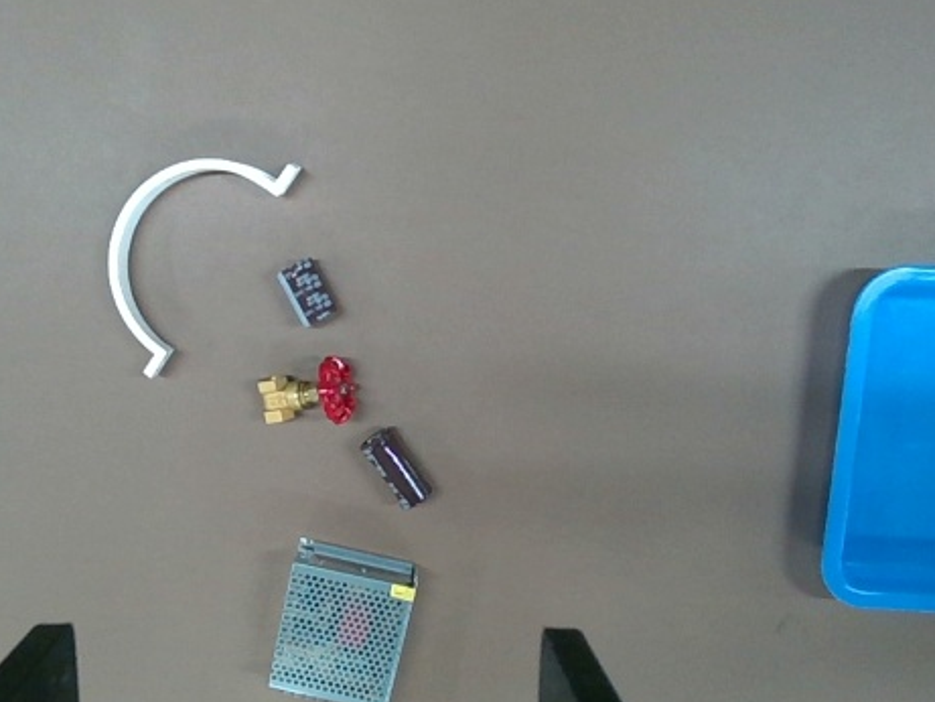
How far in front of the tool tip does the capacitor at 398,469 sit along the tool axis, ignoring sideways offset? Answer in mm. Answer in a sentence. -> Ignoring sideways offset, the capacitor at 398,469 is ahead of the fingertips along the approach axis by 445 millimetres.
